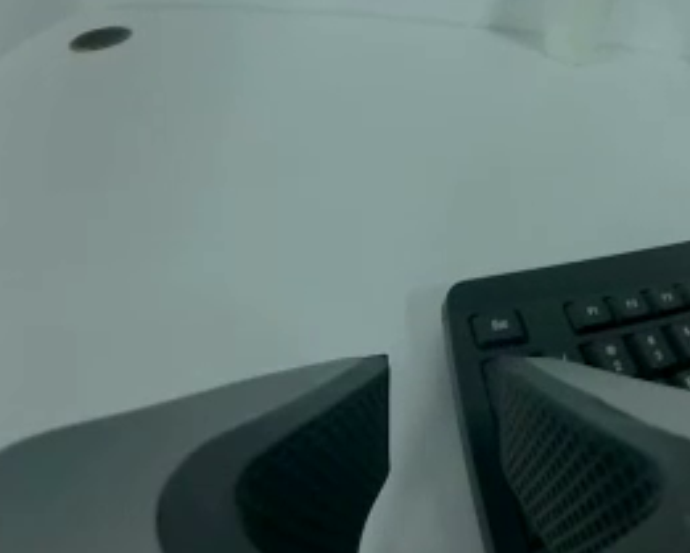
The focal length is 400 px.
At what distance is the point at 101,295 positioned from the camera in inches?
7.75

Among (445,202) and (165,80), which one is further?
(165,80)

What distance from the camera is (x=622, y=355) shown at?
0.127m

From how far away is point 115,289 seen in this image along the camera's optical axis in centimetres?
19.9

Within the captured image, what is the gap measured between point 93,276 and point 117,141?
11.6 cm

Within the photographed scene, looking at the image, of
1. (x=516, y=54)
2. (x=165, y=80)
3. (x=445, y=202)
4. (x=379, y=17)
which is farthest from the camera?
(x=379, y=17)

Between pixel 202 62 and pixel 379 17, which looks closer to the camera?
pixel 202 62

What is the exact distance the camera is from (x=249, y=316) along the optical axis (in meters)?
0.193

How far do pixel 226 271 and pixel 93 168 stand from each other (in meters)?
0.132

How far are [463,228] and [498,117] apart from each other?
0.133 m

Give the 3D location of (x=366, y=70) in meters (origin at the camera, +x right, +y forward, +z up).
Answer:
(0.013, 0.330, 0.185)

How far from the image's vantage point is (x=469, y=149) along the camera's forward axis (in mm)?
262

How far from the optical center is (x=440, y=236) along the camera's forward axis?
217 mm

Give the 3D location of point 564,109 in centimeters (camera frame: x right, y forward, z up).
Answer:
(19.4, 29.6, 14.3)

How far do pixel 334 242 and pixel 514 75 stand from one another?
0.273 meters

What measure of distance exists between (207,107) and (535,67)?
1.074ft

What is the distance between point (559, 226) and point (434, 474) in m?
0.157

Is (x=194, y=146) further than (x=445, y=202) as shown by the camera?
Yes

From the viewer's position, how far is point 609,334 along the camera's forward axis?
131mm

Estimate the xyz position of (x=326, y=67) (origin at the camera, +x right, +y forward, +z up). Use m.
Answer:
(-0.024, 0.333, 0.186)

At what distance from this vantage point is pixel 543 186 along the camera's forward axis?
238 mm

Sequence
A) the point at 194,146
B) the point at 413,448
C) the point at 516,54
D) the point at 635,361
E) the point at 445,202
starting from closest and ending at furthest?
the point at 635,361 → the point at 413,448 → the point at 445,202 → the point at 194,146 → the point at 516,54

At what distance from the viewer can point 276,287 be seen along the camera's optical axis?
0.201 metres
